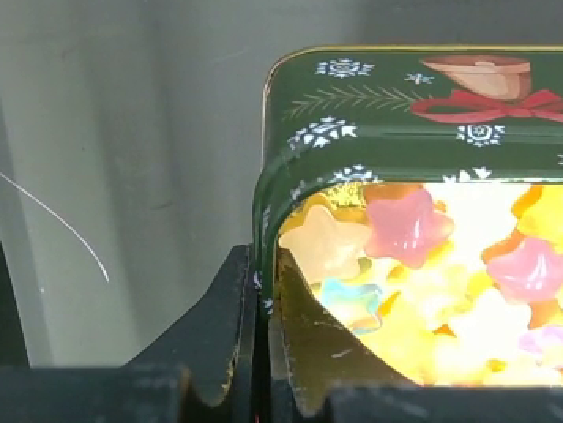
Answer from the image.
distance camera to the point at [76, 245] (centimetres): 23.8
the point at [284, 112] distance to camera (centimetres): 11.5
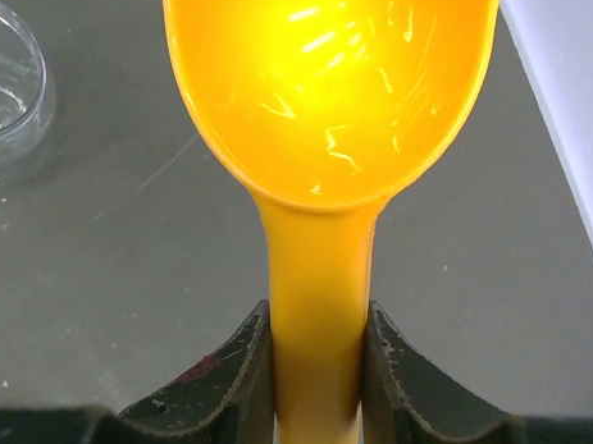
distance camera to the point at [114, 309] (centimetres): 34.5
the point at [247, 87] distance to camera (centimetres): 9.8
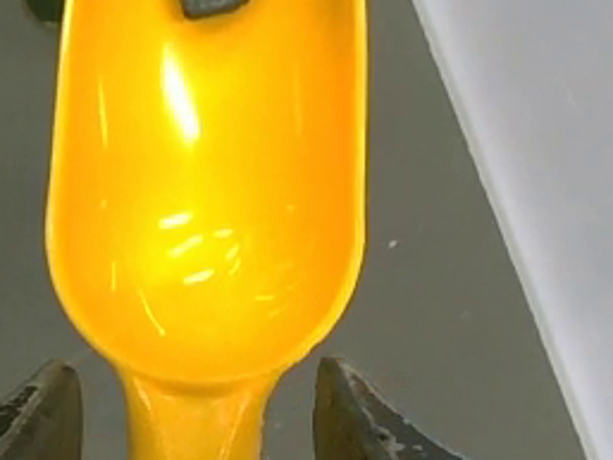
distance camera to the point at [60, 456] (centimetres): 12.1
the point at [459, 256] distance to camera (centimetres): 67.3
